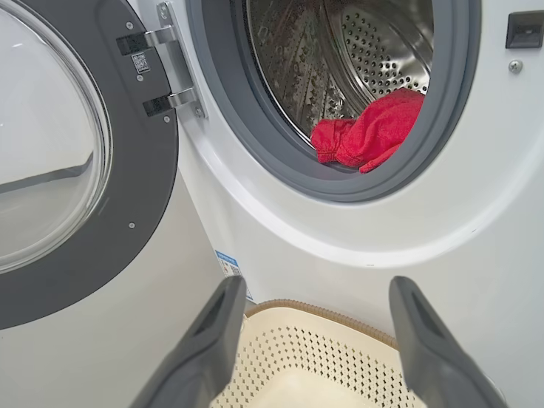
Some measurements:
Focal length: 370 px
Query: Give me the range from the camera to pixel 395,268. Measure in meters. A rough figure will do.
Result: 0.39 m.
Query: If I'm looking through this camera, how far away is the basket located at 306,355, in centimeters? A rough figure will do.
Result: 57 cm.
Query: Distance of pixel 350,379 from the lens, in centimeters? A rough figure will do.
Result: 52 cm.
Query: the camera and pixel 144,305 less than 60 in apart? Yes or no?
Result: Yes.
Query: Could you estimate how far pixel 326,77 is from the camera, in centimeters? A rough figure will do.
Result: 75 cm.
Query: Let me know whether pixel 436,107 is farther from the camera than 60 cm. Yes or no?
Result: No.
